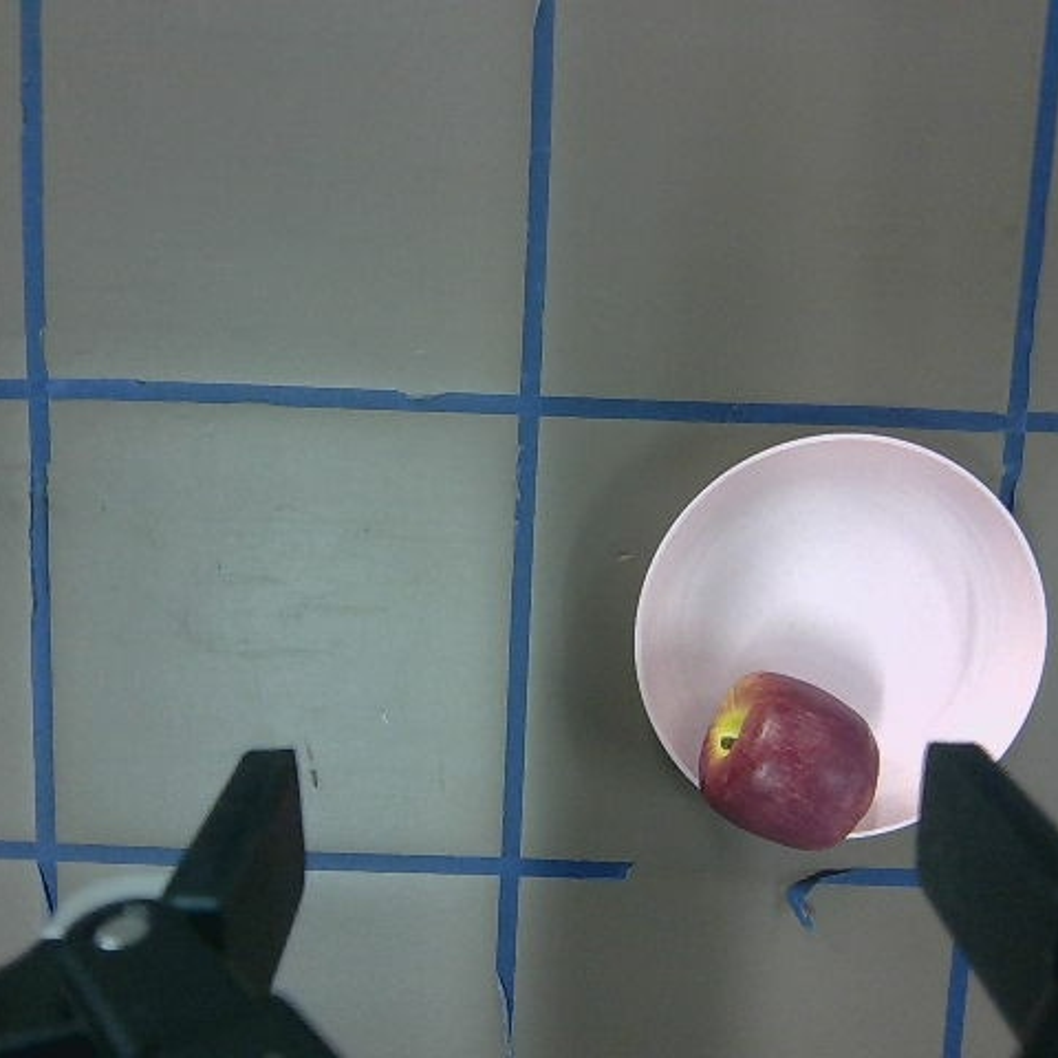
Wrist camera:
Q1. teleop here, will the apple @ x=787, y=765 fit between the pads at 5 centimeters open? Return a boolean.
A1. false

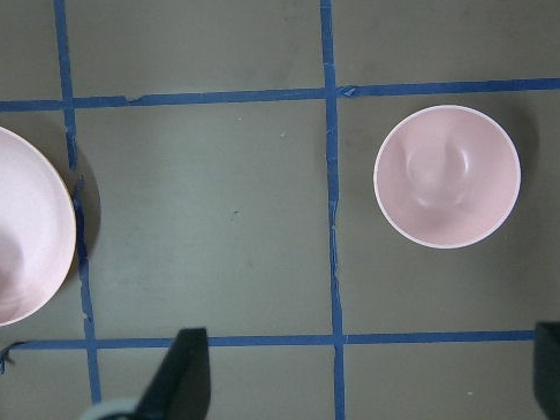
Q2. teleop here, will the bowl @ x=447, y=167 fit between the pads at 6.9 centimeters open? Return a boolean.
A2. false

